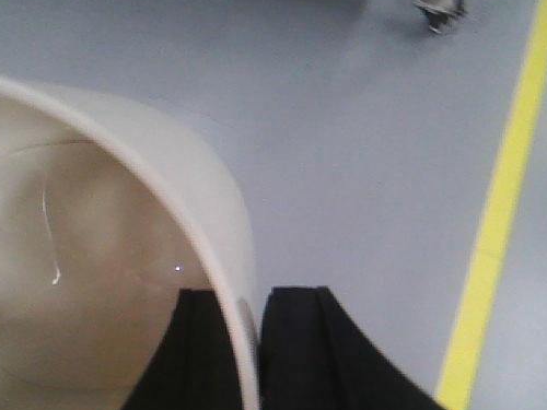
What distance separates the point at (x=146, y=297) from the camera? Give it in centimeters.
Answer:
20.1 centimeters
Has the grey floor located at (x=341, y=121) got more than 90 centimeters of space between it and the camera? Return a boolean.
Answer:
true
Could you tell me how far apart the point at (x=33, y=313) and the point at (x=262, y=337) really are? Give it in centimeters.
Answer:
12.4 centimeters
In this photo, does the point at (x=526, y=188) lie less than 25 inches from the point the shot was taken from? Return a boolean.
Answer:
false
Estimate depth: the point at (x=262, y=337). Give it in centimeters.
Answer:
10.8 centimeters
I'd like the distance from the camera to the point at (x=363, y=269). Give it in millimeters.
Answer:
1123 millimeters
